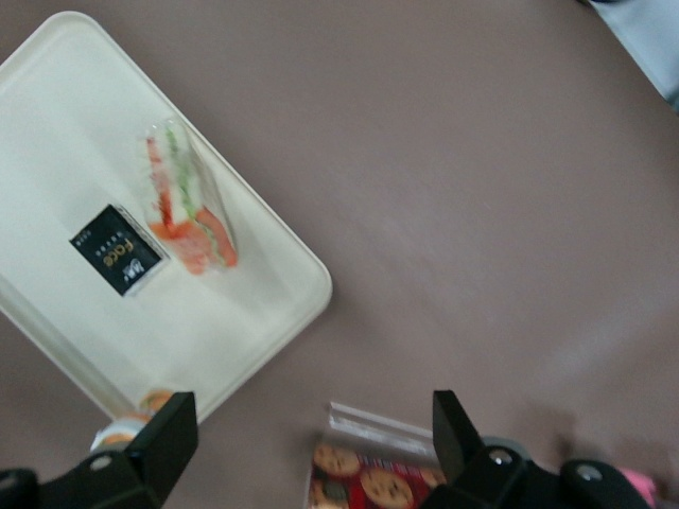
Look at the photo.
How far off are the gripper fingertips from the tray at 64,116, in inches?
16.1 in
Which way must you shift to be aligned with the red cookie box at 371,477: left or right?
right
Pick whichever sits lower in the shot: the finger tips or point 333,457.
point 333,457
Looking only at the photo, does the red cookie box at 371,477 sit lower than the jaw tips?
yes
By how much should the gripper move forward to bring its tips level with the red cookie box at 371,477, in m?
0.194 m
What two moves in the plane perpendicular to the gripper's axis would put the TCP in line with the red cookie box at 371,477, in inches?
right by 1.3 in, then down by 6.9 in
